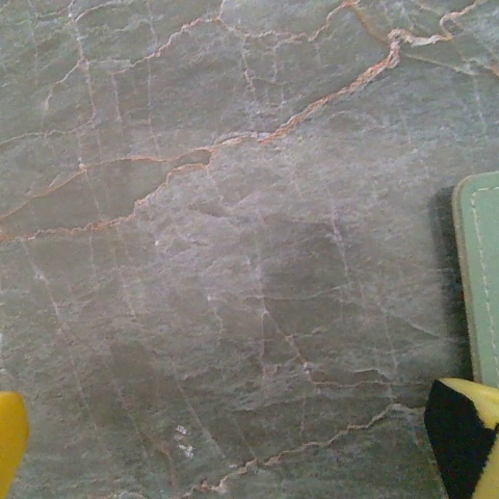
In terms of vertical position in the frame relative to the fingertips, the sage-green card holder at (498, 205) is further up.
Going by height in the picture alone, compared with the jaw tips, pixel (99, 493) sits lower.
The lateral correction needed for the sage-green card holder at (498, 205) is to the right.
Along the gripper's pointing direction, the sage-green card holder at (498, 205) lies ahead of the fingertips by 2.2 cm.
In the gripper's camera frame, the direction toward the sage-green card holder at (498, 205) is up.
